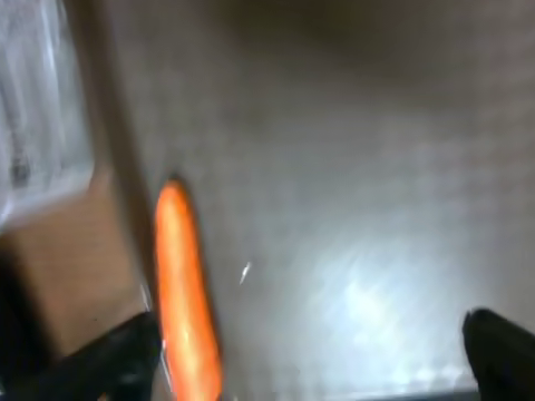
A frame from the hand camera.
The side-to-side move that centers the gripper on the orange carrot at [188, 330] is 7.6 centimeters left.
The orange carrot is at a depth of 22.1 centimeters.
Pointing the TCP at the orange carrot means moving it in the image down.
